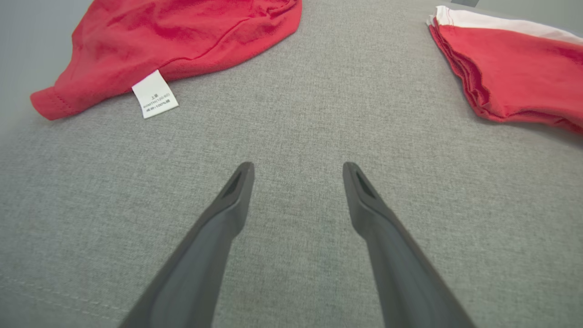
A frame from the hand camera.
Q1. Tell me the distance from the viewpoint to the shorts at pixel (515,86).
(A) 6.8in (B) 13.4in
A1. (A)

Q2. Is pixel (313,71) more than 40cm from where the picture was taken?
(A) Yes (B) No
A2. (B)

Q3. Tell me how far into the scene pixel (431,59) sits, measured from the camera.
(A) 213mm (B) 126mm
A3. (A)

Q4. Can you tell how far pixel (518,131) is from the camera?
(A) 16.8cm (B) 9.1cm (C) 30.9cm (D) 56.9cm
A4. (A)

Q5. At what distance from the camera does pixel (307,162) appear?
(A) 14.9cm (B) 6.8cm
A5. (A)

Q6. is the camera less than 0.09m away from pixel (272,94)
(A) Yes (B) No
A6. (B)

